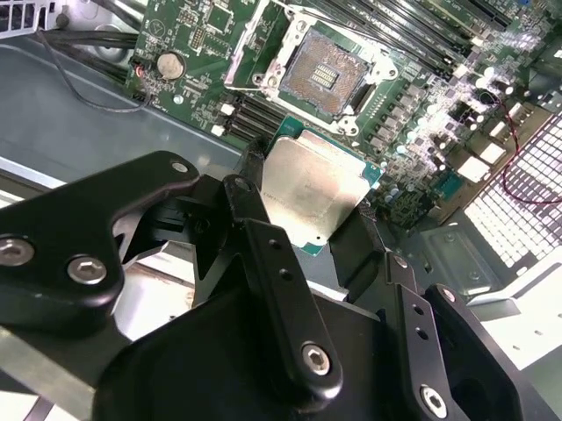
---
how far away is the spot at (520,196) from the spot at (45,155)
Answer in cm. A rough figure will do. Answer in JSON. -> {"result_cm": 32}
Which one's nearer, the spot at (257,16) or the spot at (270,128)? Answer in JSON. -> {"result": "spot at (257,16)"}
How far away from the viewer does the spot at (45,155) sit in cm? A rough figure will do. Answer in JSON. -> {"result_cm": 19}
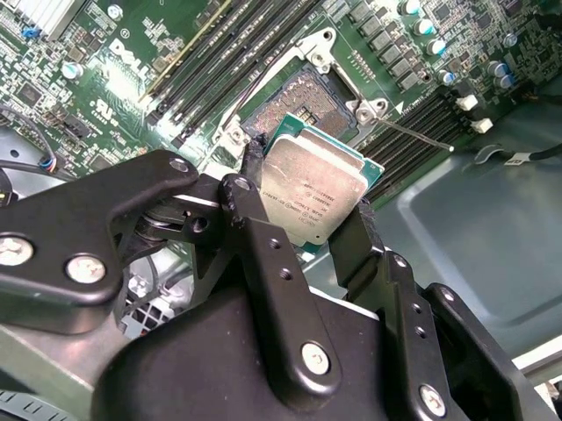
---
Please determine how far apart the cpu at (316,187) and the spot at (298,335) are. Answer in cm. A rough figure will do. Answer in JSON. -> {"result_cm": 8}
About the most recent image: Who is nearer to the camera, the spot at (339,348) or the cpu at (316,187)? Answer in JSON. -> {"result": "spot at (339,348)"}
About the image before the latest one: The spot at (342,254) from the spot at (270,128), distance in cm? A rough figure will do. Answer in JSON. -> {"result_cm": 19}
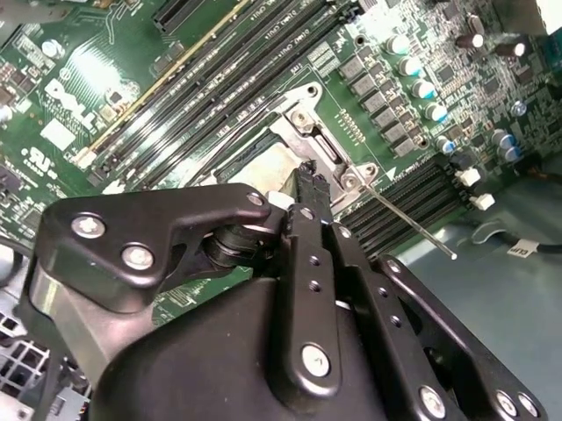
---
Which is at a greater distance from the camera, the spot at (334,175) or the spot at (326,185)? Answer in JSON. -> {"result": "spot at (334,175)"}
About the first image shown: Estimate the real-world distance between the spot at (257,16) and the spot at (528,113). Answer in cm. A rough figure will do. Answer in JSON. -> {"result_cm": 23}
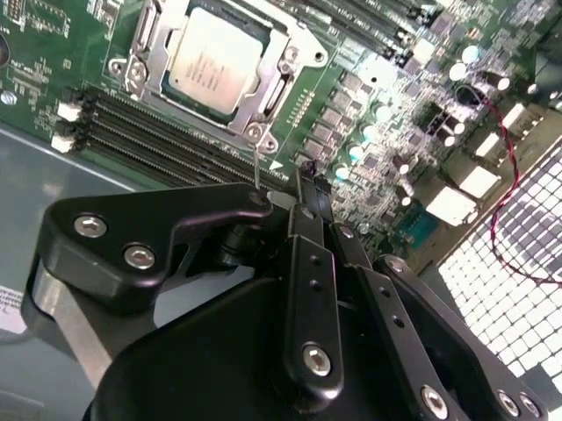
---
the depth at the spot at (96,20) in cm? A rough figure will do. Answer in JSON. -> {"result_cm": 18}
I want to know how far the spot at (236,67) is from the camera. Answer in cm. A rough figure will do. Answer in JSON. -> {"result_cm": 18}
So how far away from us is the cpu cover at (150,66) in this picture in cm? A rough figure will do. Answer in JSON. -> {"result_cm": 18}
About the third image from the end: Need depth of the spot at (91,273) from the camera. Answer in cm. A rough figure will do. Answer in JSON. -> {"result_cm": 6}
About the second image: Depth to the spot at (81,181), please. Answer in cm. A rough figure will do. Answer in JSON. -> {"result_cm": 8}
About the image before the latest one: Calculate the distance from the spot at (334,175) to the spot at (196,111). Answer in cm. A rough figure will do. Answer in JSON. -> {"result_cm": 8}
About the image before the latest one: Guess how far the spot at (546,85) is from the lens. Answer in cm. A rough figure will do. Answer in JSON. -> {"result_cm": 18}
